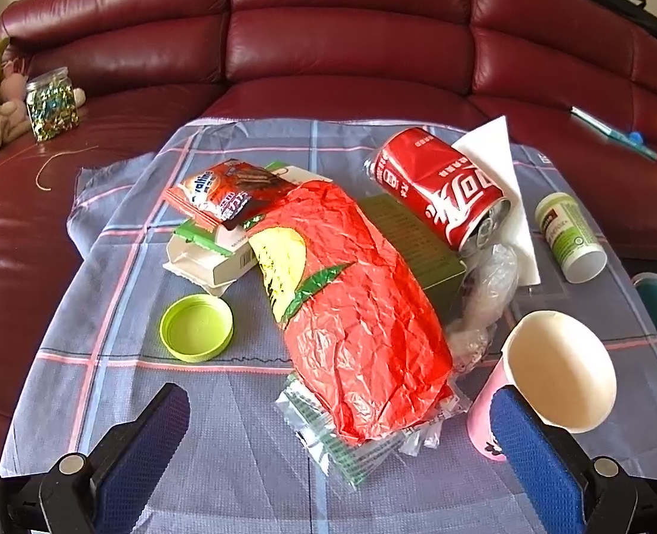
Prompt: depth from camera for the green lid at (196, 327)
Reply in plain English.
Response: 26.4 centimetres.

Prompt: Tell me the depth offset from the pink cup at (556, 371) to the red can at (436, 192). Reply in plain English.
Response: 5.3 centimetres behind.

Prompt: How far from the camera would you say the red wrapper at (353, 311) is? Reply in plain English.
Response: It's roughly 18.5 centimetres from the lens.

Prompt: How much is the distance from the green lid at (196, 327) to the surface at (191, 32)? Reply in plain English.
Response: About 95.9 centimetres, straight-line.

